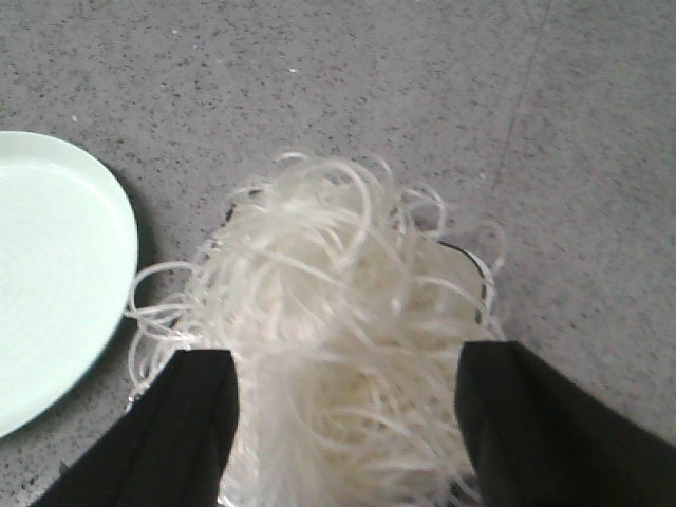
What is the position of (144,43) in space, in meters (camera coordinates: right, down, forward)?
(-0.138, -0.143, 0.380)

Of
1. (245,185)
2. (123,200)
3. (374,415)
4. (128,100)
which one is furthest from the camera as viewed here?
(128,100)

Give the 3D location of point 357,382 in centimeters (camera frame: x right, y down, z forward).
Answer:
(0.8, 4.7, 17.3)

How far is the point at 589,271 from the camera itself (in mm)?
298

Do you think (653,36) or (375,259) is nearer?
(375,259)

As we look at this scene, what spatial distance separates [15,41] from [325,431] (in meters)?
0.374

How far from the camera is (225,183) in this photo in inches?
12.75

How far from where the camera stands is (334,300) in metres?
0.176

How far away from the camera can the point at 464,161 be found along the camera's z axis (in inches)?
13.15

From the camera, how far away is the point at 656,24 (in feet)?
1.290

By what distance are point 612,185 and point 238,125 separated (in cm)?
24.1

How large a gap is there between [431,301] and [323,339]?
0.052 metres

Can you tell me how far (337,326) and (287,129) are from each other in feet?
0.666

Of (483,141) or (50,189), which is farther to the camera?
(483,141)

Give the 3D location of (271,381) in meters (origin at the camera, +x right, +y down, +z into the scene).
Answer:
(-0.020, 0.045, 0.168)

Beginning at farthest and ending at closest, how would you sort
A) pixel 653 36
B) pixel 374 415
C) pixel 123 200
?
pixel 653 36, pixel 123 200, pixel 374 415

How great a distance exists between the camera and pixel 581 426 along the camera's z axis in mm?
77

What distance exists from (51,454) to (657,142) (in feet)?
1.294

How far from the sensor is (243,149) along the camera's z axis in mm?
337

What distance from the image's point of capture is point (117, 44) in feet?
1.243

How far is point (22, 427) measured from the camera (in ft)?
0.842

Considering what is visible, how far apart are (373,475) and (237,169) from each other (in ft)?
0.696

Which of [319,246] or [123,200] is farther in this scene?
[123,200]
